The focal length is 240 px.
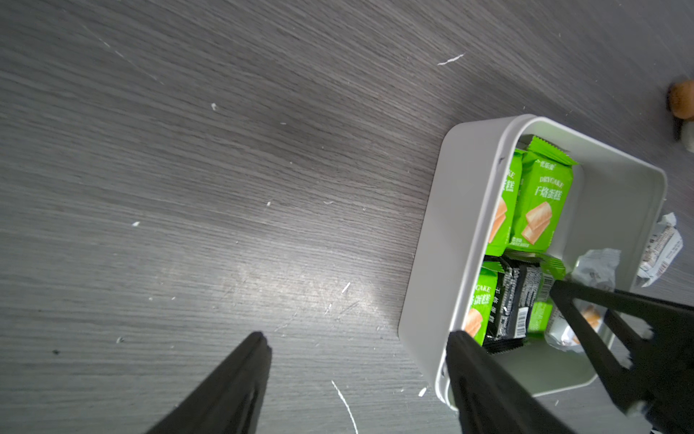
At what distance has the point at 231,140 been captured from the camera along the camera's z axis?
0.139 m

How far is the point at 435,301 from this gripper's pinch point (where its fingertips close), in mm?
92

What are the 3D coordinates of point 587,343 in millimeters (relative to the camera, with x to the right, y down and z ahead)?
(159, 83, 162)

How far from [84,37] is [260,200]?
0.339ft

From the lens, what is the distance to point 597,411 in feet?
1.201

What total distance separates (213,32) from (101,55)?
0.052 meters

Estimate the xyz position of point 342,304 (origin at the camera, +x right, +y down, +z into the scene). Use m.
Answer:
(-0.006, 0.066, 0.183)

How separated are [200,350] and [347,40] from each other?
0.674ft

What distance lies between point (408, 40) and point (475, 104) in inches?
2.77

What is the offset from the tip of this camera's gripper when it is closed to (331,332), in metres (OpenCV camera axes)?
(-0.014, 0.036, 0.090)

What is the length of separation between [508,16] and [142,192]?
270 mm

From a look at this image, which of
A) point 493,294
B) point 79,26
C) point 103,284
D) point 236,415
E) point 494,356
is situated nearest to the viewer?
point 236,415

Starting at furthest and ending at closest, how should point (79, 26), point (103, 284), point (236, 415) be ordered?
point (103, 284)
point (79, 26)
point (236, 415)

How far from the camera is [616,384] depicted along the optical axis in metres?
0.141

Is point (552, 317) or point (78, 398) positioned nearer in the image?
point (78, 398)

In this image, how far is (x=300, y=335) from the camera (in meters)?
0.177

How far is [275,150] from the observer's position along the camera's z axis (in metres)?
0.148

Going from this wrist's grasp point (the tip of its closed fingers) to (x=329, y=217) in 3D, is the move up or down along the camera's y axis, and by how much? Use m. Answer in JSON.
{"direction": "up", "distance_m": 0.046}

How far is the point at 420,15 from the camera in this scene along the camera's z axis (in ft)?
0.528

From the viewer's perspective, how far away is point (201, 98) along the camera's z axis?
5.15 inches

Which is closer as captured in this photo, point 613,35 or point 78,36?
point 78,36

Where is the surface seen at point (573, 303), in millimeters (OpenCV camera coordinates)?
(168, 65, 182)

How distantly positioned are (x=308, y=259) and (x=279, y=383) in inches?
3.61

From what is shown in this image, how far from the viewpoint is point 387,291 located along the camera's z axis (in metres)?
0.195

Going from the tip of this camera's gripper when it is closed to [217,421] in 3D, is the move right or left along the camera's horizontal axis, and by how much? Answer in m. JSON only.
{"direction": "left", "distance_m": 0.037}

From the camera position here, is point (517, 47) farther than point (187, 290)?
Yes

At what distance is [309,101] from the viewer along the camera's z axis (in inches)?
5.85
